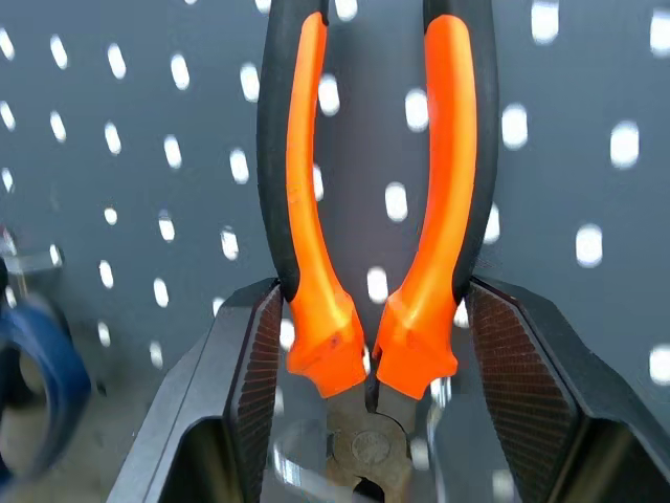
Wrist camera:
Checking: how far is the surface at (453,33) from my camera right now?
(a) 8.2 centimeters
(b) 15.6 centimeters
(a)
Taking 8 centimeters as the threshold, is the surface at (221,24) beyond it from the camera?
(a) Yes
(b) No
(a)
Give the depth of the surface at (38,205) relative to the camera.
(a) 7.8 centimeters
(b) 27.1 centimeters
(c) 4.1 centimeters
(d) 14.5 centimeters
(d)
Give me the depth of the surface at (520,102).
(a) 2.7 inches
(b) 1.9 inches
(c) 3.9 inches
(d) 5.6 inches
(c)
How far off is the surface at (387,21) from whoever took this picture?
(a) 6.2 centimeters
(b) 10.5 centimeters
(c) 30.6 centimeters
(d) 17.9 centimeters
(b)
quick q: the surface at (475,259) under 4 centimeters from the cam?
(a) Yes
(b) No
(b)
